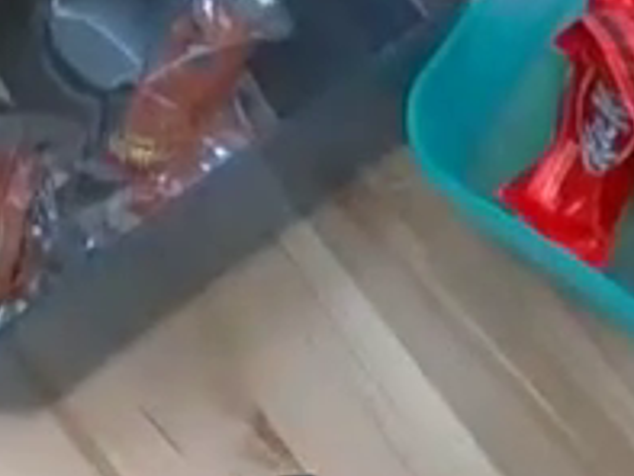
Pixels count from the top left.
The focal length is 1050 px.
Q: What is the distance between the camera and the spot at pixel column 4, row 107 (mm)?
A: Its depth is about 336 mm.
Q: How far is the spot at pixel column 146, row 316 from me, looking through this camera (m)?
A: I'd say 0.307 m.
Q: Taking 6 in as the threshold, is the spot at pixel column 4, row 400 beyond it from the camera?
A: yes
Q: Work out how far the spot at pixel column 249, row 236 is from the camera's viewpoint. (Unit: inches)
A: It's roughly 11.8 in from the lens.
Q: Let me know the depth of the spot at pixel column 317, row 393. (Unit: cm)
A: 30.4 cm or so.
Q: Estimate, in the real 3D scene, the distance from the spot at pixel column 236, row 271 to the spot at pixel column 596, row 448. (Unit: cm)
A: 11.8 cm
